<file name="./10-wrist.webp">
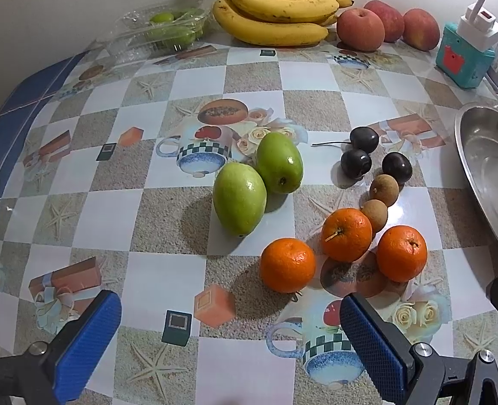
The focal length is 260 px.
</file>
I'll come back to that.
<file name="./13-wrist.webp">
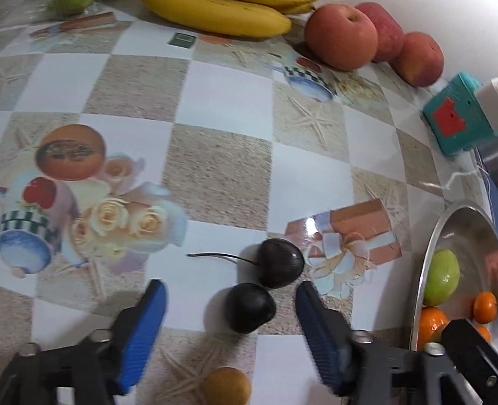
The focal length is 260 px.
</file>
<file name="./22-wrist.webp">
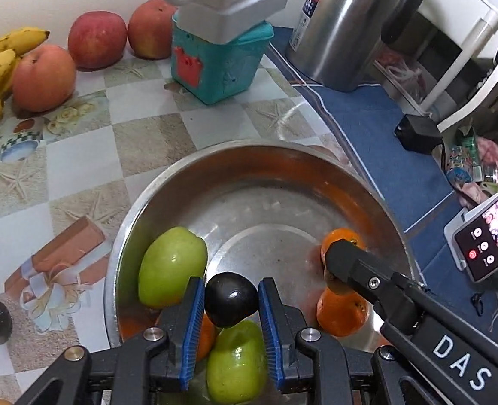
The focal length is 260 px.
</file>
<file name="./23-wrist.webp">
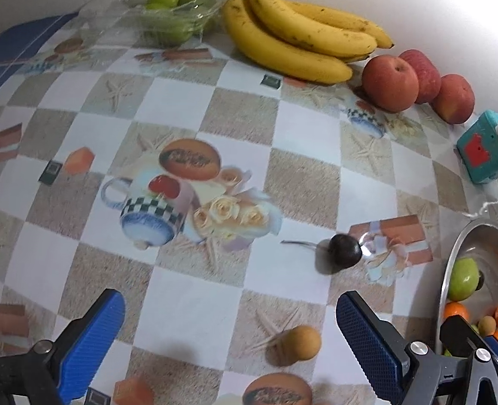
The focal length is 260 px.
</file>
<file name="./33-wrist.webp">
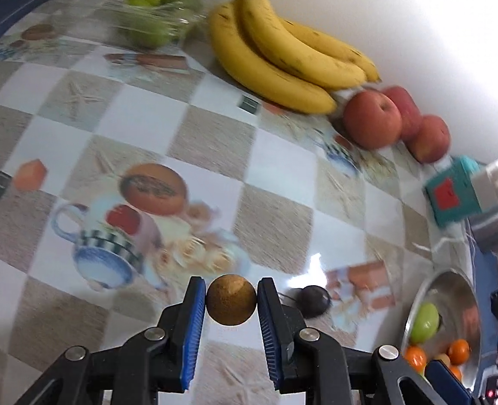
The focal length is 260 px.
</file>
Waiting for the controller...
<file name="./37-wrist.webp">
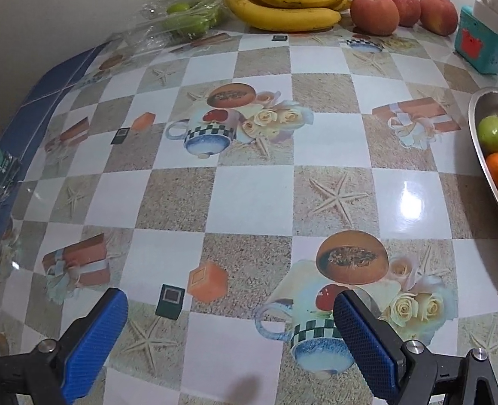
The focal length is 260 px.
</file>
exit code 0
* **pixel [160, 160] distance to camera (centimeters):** 24.6
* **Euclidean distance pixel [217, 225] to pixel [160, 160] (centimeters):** 9.5
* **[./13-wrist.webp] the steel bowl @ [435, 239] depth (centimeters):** 16.1
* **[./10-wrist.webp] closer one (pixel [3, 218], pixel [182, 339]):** pixel [182, 339]
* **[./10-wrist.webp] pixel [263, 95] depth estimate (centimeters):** 27.5
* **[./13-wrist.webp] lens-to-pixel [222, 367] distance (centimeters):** 12.7
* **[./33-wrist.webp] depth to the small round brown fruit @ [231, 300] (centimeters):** 11.6
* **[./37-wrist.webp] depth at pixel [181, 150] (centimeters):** 24.7
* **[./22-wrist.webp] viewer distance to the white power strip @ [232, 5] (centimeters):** 15.4
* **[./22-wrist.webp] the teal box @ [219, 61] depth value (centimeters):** 20.8
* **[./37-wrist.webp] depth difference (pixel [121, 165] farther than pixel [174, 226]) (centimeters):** 4.5
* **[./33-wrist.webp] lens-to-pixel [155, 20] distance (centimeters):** 21.4
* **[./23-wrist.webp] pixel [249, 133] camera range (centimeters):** 23.5
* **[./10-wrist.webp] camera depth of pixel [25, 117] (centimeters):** 33.9
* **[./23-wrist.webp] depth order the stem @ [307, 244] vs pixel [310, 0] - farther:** pixel [310, 0]
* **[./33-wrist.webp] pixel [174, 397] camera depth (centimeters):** 13.4
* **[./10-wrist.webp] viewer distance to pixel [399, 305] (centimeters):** 16.3
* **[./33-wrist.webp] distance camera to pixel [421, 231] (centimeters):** 29.0
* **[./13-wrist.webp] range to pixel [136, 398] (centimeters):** 10.6
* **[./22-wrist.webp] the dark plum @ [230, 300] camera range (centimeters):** 11.5
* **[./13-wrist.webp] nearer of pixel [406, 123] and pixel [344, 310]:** pixel [344, 310]
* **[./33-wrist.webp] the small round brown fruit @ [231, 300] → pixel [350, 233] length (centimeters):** 16.2
